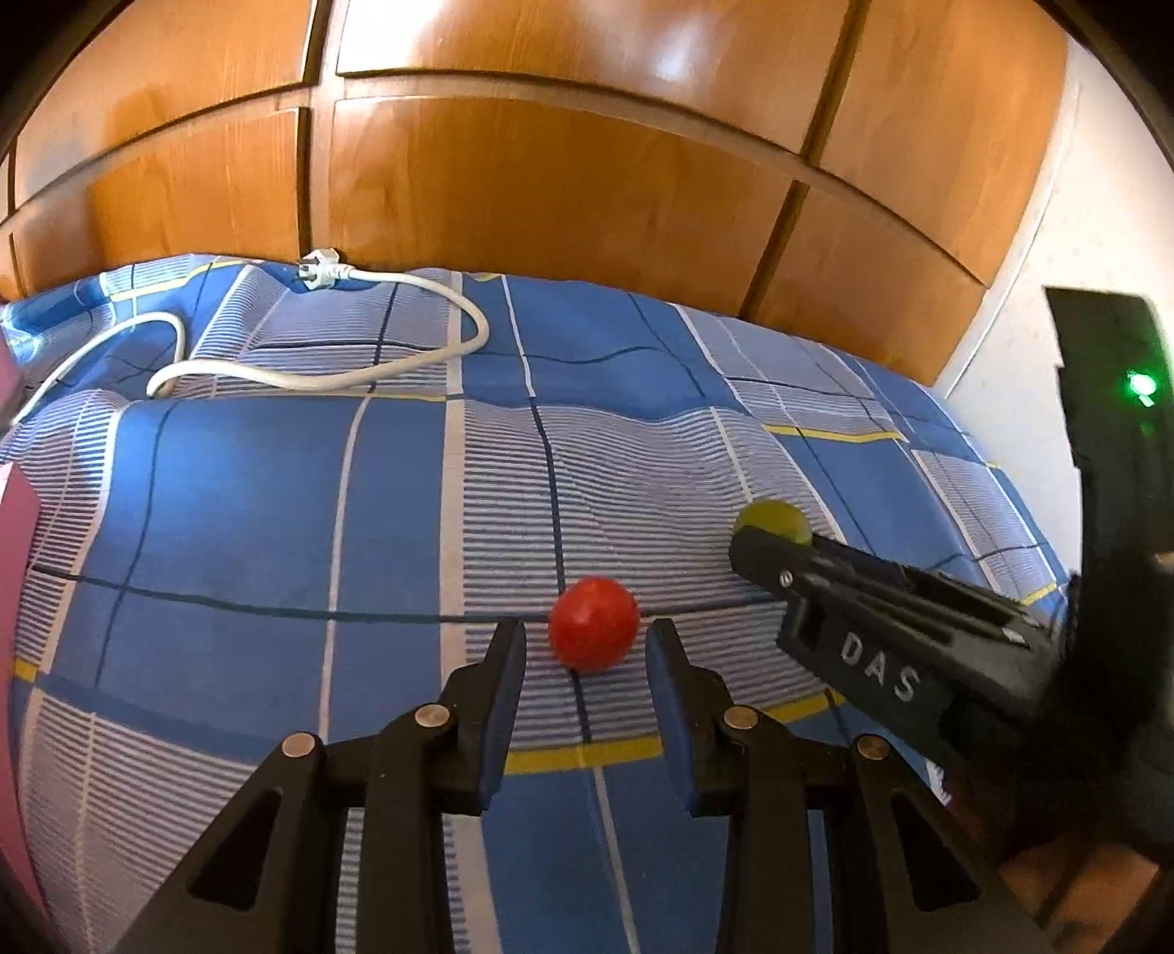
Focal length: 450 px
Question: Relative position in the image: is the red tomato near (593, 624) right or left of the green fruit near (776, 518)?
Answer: left

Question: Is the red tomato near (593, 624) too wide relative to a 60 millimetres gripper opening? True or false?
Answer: false

